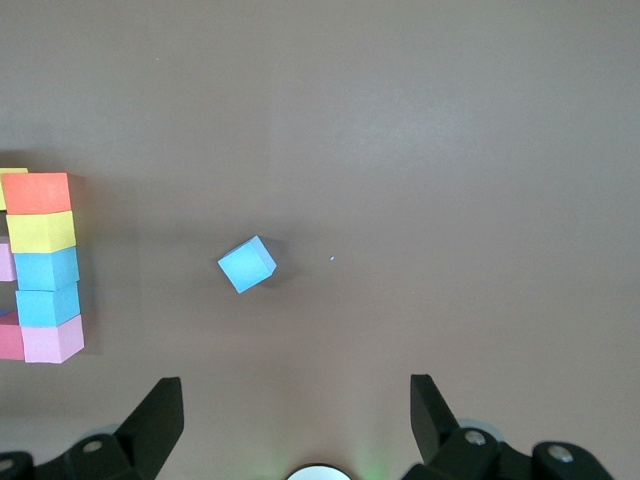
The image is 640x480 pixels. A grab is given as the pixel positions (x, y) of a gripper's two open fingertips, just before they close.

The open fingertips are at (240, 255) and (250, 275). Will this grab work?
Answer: No

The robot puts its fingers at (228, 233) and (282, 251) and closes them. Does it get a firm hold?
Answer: No

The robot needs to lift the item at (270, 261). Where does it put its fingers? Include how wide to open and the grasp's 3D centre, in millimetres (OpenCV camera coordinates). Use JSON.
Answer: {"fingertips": [[222, 253], [276, 271]], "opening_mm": 90, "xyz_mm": [-115, 33, 616]}

